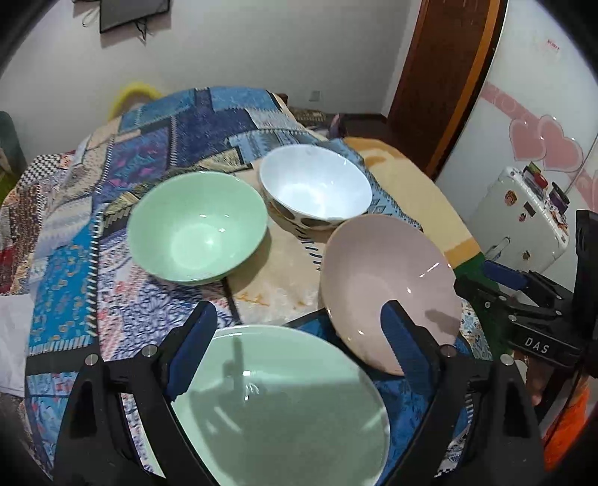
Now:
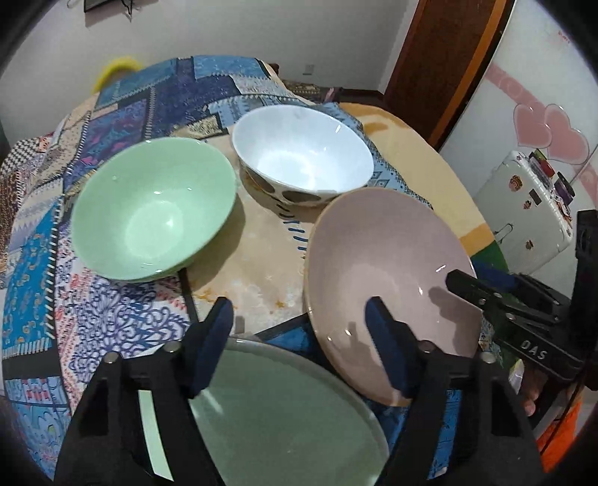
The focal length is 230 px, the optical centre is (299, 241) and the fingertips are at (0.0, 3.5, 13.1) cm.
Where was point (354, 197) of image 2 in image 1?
[357, 222]
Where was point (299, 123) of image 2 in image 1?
[311, 160]
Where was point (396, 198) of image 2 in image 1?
[391, 222]
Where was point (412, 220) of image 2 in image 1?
[404, 239]
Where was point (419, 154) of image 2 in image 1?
[413, 182]
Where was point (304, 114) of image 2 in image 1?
[315, 152]
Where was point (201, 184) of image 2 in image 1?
[236, 212]
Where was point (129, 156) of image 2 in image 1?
[172, 186]
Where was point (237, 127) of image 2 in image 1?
[263, 165]
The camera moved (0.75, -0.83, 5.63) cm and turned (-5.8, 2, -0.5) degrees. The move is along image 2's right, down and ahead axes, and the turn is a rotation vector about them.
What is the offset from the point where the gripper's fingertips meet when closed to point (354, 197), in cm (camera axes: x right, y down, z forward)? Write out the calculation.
Same point in image 1: (357, 222)
Lens distortion: small
Without the rotation = (357, 222) rotated by (5.8, -2, 0.5) degrees = (350, 199)
Disparity in x = 350 − 354 = -4 px, too small to triangulate
Estimated depth ≈ 15.8 cm
Right of the camera = (x − centre x) × depth / focal length = (354 − 299) × 15.8 / 230 = 3.8 cm
Down from the camera = (y − centre y) × depth / focal length = (197 − 241) × 15.8 / 230 = -3.0 cm
Offset = (right, down, depth) − fingertips = (3.8, -3.0, 15.8) − (0.0, 3.5, 13.1) = (3.8, -6.5, 2.7) cm
Would closing now pinch that exact spot? no
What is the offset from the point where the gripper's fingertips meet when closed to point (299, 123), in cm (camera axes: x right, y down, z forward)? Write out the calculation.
Same point in image 1: (311, 160)
Lens distortion: too large to triangulate
Estimated depth ≈ 24.9 cm
Right of the camera ≈ -0.1 cm
Down from the camera ≈ -14.1 cm
Offset = (right, down, depth) − fingertips = (-0.1, -14.1, 24.9) − (0.0, 3.5, 13.1) = (-0.1, -17.6, 11.8) cm
Would closing now pinch that exact spot? no
